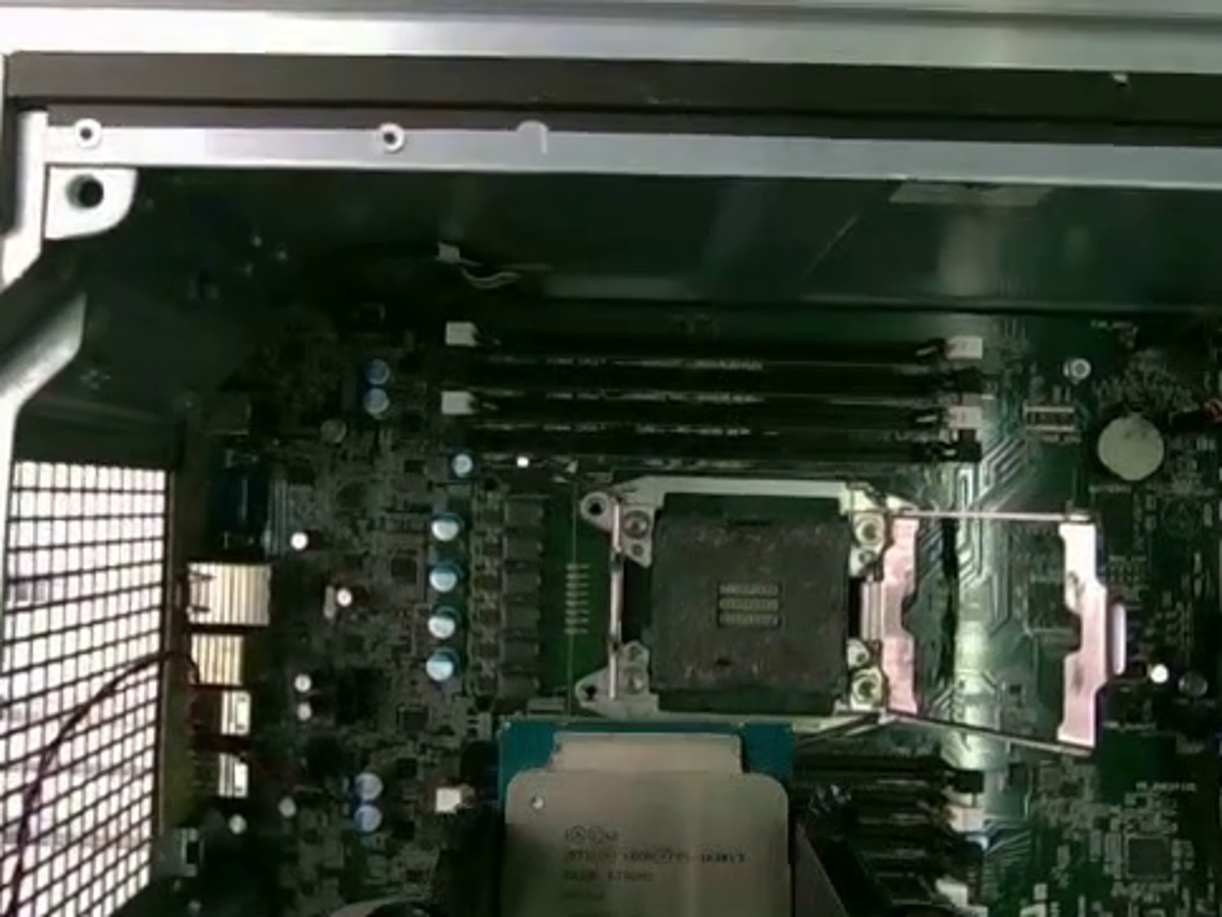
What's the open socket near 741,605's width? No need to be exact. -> About 7 cm.
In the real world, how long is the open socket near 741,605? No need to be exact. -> About 14 cm.
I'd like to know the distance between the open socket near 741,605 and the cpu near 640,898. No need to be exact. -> About 16 cm.
